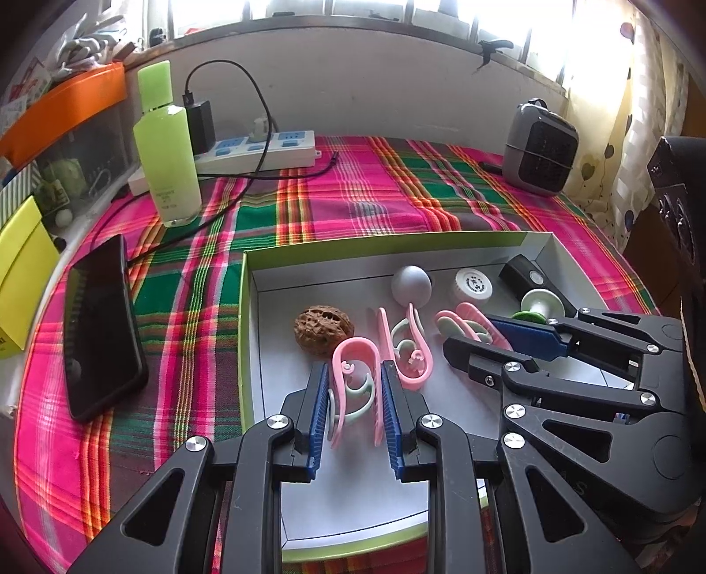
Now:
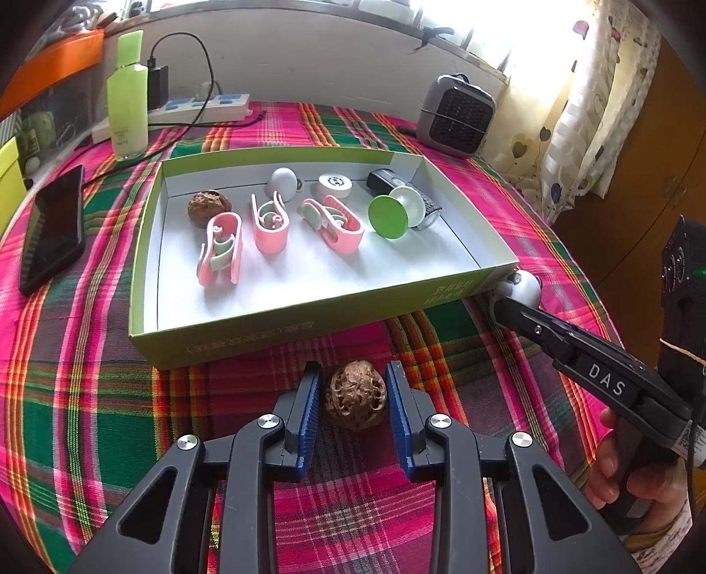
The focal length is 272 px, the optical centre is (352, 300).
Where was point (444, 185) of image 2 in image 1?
[565, 262]
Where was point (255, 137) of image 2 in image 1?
[338, 193]
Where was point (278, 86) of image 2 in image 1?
[338, 117]
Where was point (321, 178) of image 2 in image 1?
[457, 278]
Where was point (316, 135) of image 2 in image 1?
[407, 186]
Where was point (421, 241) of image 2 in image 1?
hidden
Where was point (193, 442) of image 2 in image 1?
on the gripper
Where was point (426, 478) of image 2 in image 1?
on the gripper
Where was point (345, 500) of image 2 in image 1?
out of view
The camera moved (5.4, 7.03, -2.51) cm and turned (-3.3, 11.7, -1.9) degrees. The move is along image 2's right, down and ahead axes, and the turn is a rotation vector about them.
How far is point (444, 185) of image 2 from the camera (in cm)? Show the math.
Same point in image 1: (565, 262)
Lens distortion: too large to triangulate
Depth ≈ 22.9 cm
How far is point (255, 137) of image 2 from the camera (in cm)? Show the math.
Same point in image 1: (338, 193)
Lens distortion: too large to triangulate
Depth ≈ 26.1 cm
